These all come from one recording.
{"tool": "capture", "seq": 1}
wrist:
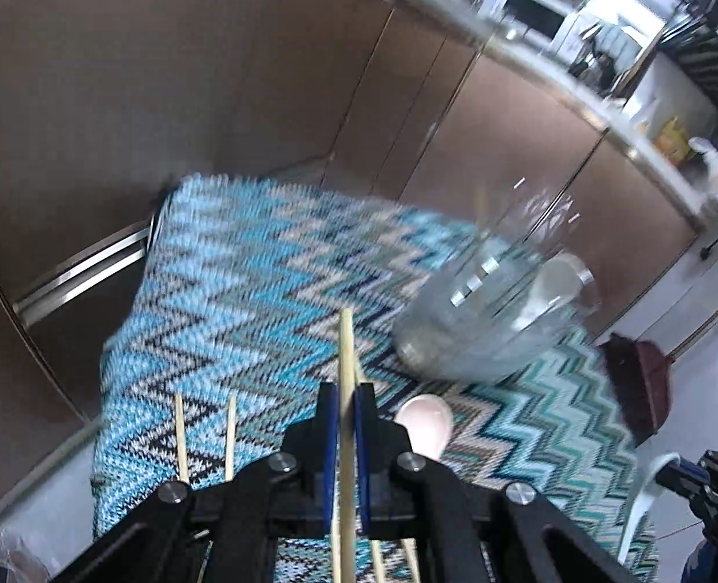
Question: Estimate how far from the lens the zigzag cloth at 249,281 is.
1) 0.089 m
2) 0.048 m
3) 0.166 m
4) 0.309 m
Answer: 4

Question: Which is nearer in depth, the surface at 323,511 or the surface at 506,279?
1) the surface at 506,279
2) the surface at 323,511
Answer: 2

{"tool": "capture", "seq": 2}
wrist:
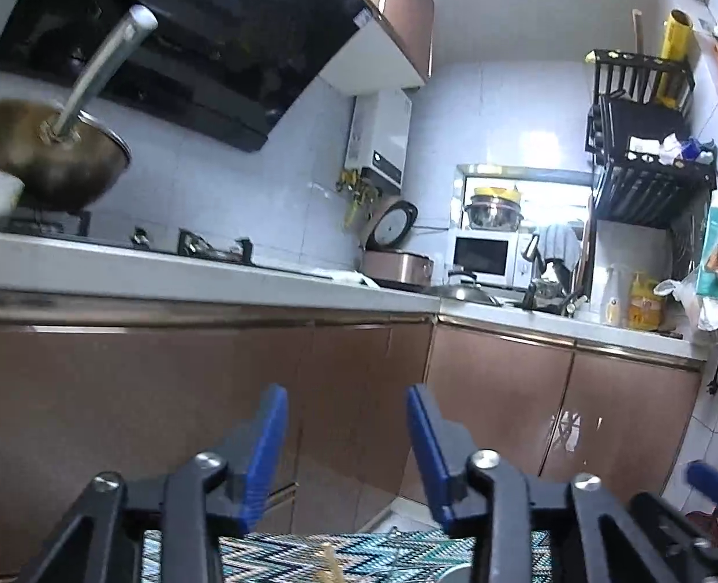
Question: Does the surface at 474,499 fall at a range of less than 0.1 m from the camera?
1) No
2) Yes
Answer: 2

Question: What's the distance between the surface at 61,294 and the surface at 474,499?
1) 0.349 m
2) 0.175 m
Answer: 1

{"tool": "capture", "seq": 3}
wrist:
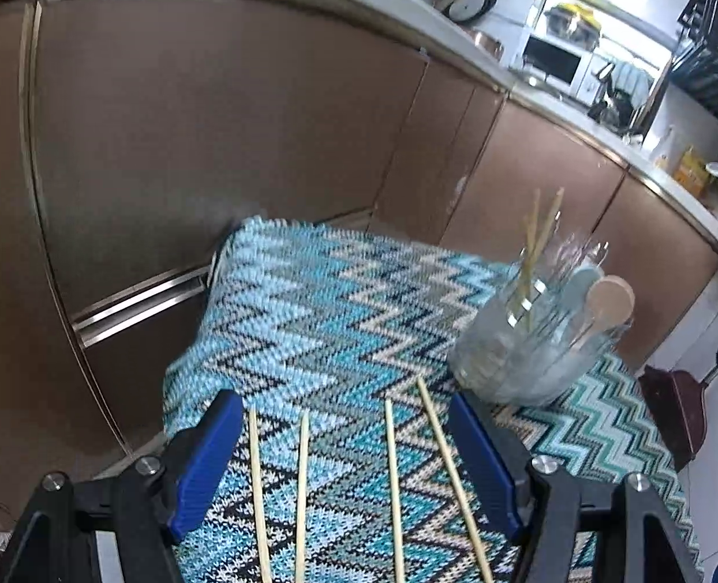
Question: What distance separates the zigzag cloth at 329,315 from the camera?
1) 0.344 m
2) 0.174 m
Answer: 1

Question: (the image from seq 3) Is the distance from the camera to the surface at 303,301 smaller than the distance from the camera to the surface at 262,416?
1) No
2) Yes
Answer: 1

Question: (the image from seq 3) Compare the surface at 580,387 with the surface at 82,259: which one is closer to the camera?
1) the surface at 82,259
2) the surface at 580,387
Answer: 1

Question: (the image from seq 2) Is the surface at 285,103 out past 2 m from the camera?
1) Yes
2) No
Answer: 2

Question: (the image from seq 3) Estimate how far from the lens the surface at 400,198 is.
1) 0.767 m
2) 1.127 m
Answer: 1

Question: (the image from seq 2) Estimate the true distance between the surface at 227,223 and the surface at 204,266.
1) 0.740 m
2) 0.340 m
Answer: 1

